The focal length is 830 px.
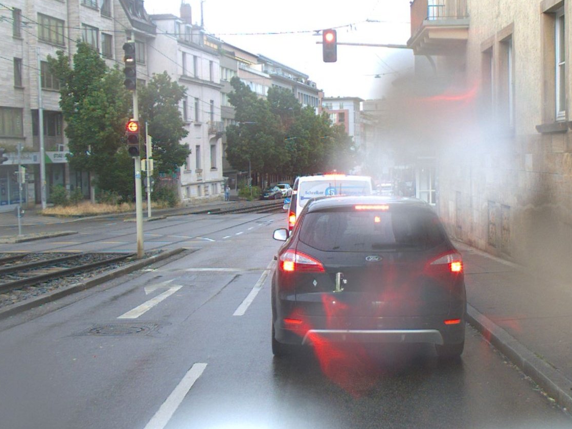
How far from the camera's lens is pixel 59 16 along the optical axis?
60394 mm

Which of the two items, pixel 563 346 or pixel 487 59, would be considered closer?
pixel 563 346

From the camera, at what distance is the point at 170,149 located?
6734cm

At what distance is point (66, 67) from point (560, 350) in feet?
172

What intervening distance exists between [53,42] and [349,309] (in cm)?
5665

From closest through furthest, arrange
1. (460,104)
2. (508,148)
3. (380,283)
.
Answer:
(380,283), (508,148), (460,104)

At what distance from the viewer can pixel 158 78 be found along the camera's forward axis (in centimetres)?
7457

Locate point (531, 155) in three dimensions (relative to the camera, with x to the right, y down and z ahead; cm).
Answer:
(433, -100, 1426)

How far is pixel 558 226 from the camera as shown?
12755 millimetres

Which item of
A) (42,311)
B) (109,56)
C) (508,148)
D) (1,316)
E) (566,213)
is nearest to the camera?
(1,316)

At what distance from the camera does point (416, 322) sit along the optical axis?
22.5ft

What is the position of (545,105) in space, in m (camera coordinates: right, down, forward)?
(4.30, -1.73, 13.38)

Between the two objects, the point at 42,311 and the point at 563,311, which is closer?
the point at 563,311

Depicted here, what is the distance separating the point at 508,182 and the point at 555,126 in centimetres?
407

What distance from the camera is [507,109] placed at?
16.6 m

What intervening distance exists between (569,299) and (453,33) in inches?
450

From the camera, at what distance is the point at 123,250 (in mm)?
24516

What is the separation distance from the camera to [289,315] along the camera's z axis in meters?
7.09

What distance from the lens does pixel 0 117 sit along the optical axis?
54.9 meters

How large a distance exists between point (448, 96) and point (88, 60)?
3719 cm

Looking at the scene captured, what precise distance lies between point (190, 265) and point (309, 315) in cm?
1114

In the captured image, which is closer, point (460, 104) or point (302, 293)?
point (302, 293)

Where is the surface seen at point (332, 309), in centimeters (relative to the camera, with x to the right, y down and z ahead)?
(39, 75, 692)
